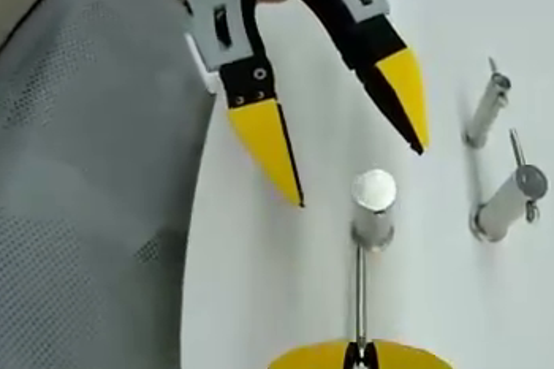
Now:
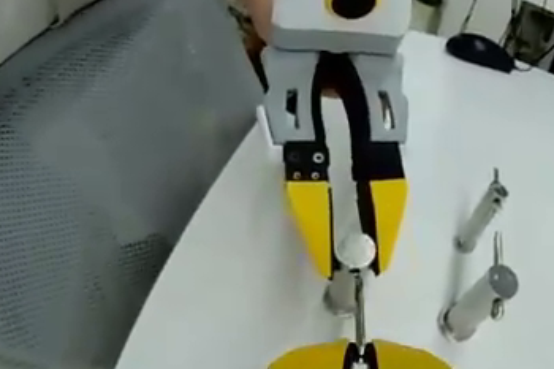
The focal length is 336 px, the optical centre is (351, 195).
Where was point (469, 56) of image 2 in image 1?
out of view
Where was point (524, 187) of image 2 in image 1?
[520, 66]
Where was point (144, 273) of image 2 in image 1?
[165, 269]
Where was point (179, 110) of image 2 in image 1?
[137, 95]
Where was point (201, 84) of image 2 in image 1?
[150, 60]
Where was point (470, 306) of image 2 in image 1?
[500, 207]
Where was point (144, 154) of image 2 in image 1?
[119, 156]
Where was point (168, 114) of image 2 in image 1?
[128, 105]
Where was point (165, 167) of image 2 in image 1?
[145, 158]
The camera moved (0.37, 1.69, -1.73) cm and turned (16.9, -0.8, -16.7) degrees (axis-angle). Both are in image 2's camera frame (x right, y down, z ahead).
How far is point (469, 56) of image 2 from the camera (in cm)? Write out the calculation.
Same point in image 1: out of view, so can't triangulate
Depth ≈ 44.3 cm
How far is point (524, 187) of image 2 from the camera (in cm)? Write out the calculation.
Same point in image 1: (520, 66)
Lens distortion: too large to triangulate
Depth ≈ 29.0 cm
